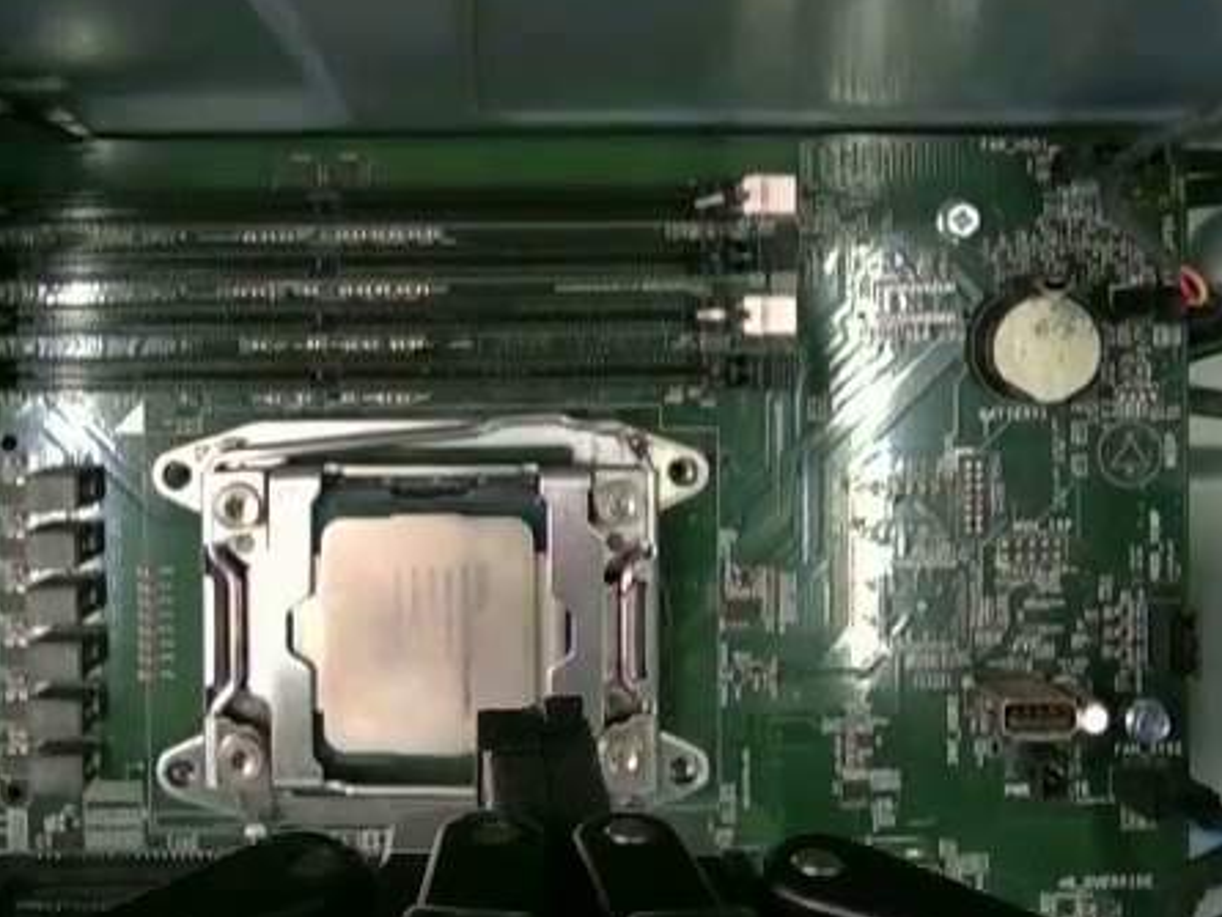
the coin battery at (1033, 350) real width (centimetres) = 2.3
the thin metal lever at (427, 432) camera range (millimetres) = 200
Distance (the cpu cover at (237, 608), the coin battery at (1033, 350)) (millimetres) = 153
